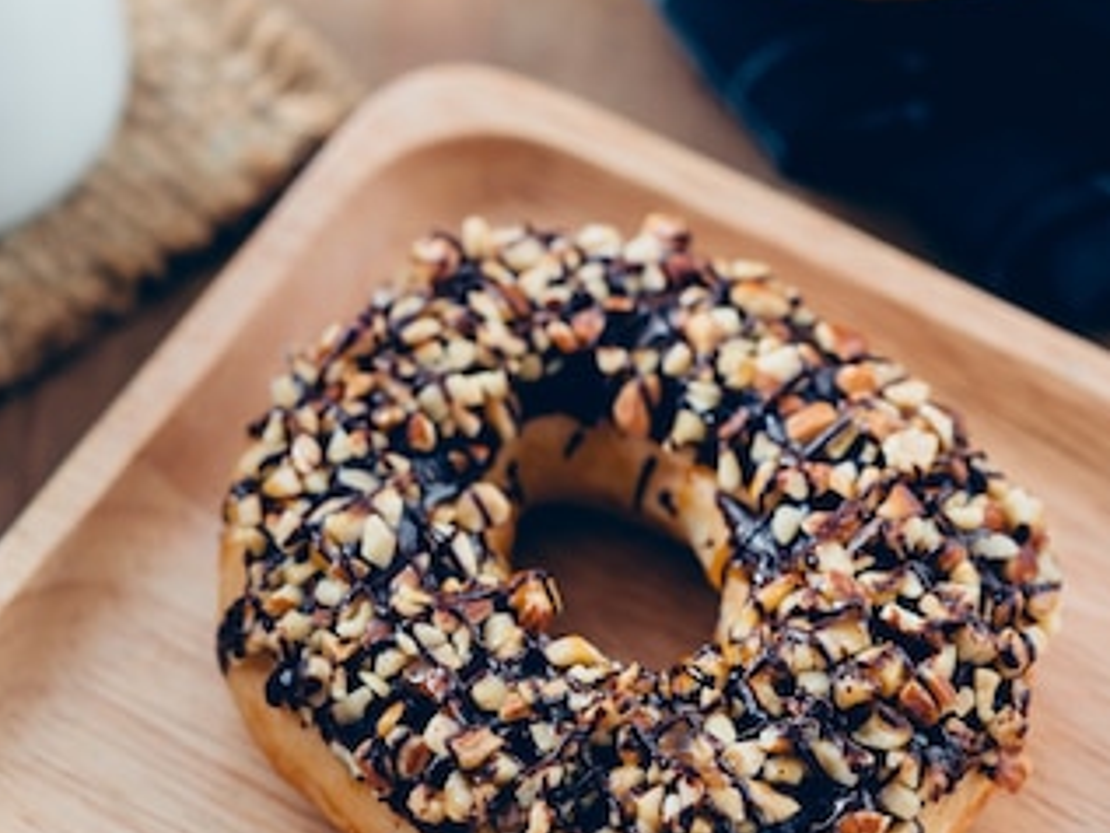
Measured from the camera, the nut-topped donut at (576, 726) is 47.8 cm away.
